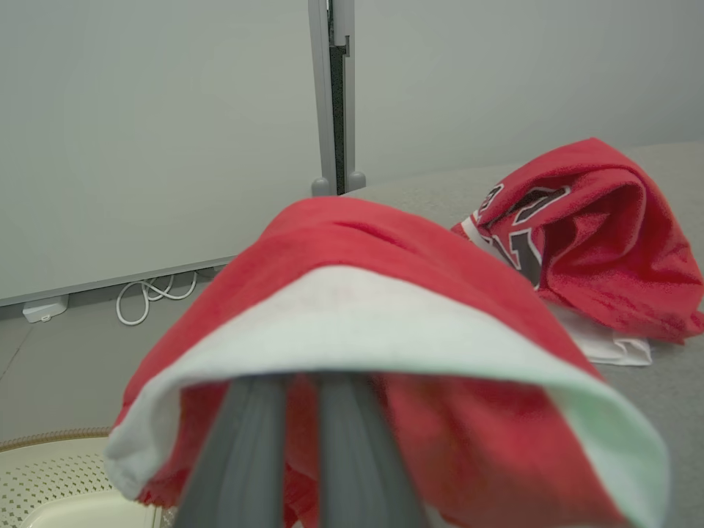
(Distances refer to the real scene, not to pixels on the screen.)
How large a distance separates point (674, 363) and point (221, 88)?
0.684m

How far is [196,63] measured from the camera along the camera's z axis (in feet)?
1.880

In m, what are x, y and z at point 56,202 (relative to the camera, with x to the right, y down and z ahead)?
(-0.592, -0.124, 0.640)

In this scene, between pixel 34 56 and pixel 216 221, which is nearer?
pixel 34 56

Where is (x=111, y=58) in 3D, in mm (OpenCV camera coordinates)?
(-393, -340, 530)

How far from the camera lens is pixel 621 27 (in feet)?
2.359

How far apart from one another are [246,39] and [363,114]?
25.3 centimetres

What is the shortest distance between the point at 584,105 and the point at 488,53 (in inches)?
10.85

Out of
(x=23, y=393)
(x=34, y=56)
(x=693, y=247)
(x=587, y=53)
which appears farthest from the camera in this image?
(x=587, y=53)

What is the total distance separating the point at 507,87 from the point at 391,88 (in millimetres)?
241

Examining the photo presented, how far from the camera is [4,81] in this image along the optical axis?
499 mm

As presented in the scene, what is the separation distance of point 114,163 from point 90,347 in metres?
0.410

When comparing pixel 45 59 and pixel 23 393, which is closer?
pixel 45 59

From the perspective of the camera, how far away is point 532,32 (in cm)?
68.7

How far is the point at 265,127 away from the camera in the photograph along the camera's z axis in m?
0.673

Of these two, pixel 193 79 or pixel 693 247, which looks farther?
pixel 193 79

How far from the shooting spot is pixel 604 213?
0.787ft

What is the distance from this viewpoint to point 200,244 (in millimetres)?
789

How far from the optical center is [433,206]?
43.0 centimetres

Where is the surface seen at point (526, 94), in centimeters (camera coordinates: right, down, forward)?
(35.3, -34.7, 76.4)

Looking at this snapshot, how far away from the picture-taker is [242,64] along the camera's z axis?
596 millimetres

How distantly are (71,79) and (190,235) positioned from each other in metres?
0.359

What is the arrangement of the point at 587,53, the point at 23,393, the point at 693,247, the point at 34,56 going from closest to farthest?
1. the point at 693,247
2. the point at 34,56
3. the point at 23,393
4. the point at 587,53
